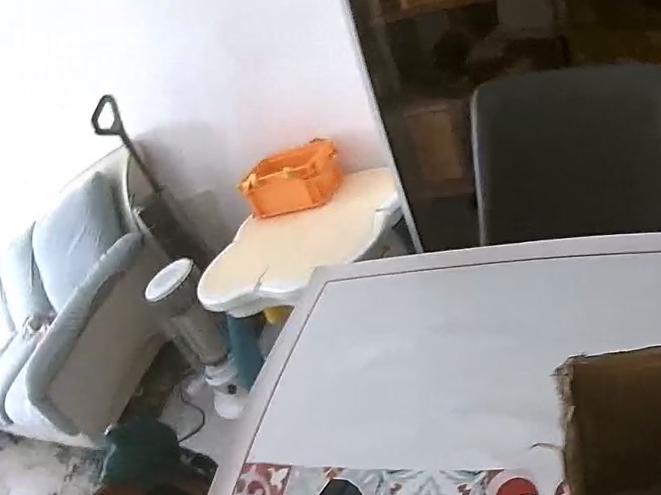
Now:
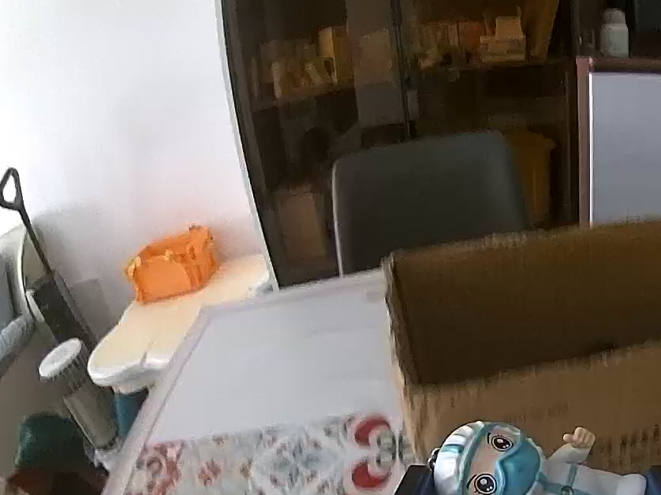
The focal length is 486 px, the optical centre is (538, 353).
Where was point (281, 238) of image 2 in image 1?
[412, 157]
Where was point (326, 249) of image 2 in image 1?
[463, 172]
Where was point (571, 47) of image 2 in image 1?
out of view
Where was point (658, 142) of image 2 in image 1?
out of view
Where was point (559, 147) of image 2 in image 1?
out of view
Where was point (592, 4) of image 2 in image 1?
out of view
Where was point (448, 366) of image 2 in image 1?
[622, 461]
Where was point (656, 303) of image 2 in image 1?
out of view
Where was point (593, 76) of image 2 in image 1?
out of view
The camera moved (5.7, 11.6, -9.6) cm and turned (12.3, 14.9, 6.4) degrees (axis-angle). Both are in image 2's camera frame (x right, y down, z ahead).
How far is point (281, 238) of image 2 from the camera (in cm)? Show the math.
In image 1: (412, 157)
Lens distortion: too large to triangulate
Depth by eye ≈ 114.3 cm
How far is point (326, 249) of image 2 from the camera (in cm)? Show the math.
In image 1: (463, 172)
Lens distortion: too large to triangulate
Depth by eye ≈ 120.6 cm
